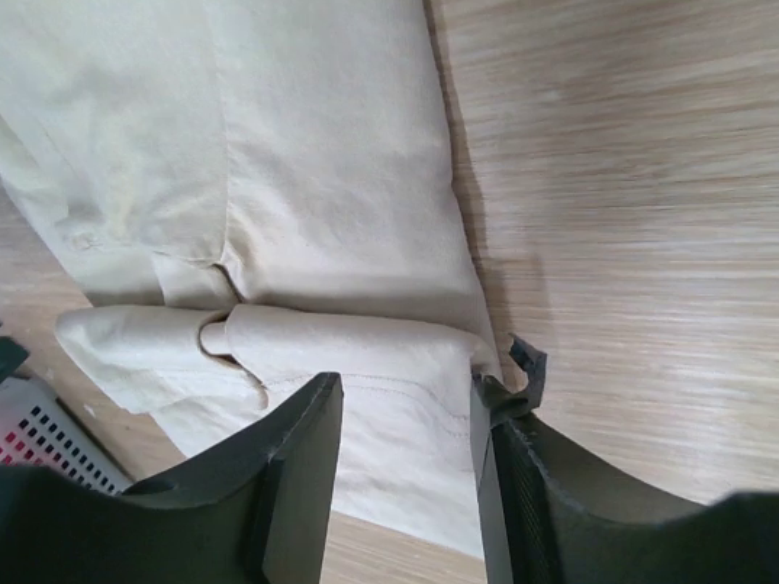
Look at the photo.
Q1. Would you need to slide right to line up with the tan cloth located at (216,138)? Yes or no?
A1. no

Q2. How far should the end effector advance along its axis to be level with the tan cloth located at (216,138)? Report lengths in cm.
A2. 8.3

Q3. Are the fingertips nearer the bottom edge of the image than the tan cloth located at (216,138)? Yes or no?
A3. yes

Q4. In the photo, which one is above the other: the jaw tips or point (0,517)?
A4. the jaw tips

